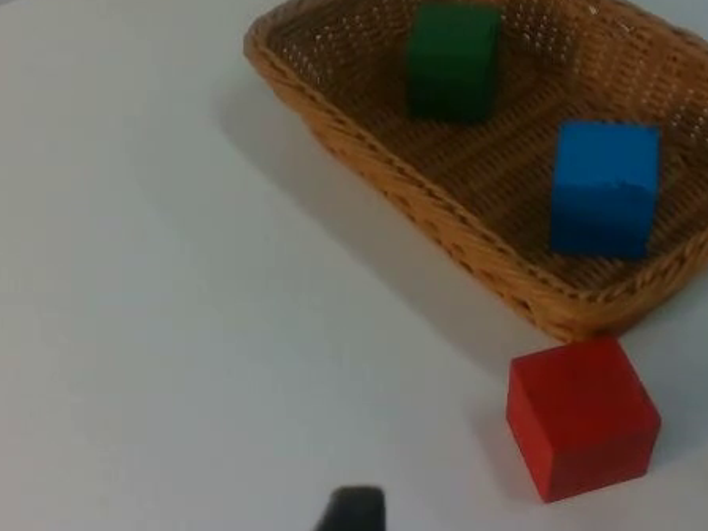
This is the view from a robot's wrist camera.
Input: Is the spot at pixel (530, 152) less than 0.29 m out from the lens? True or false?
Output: False
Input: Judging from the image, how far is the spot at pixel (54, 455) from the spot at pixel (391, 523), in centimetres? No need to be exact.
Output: 16 cm
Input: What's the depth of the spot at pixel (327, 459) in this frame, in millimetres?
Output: 445 mm
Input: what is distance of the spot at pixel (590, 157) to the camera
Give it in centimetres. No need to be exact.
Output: 48 cm
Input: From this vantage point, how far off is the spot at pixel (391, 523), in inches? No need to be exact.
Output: 17 in
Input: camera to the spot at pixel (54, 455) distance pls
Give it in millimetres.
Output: 456 mm
